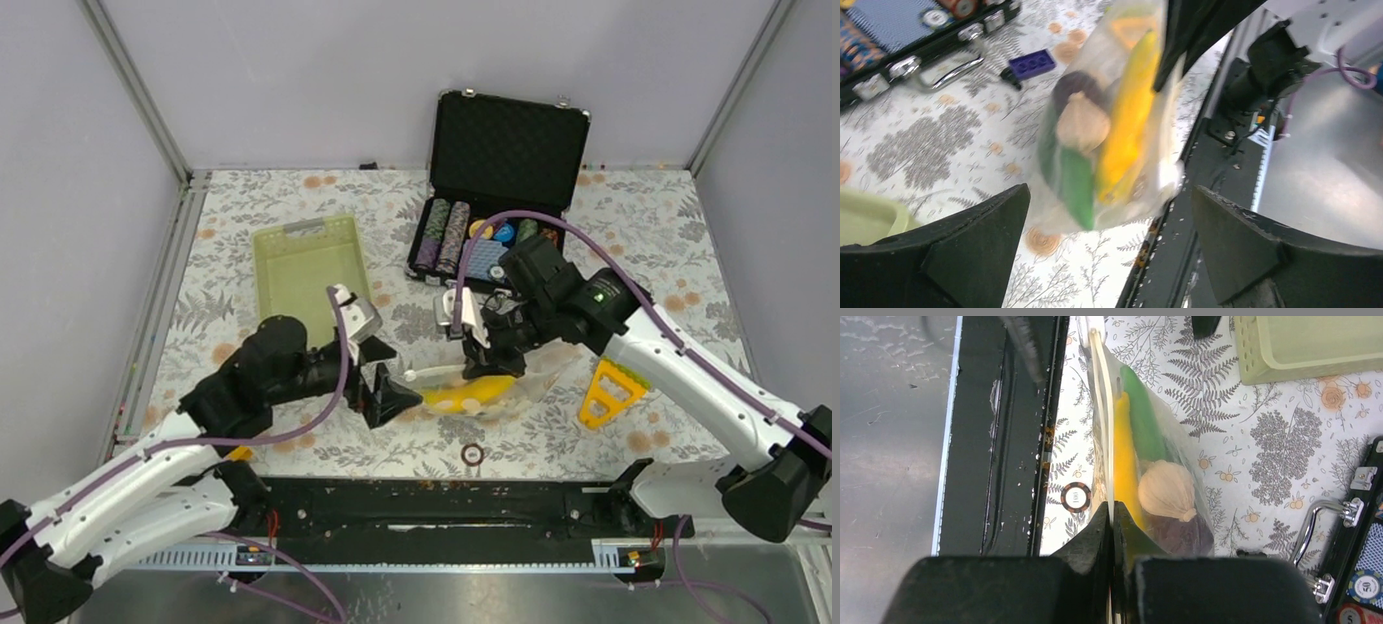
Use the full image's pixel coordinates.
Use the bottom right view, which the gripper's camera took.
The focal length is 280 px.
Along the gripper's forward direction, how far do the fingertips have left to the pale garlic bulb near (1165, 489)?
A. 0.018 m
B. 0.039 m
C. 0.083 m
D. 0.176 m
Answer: B
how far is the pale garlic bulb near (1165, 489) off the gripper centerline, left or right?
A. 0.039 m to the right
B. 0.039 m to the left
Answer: A
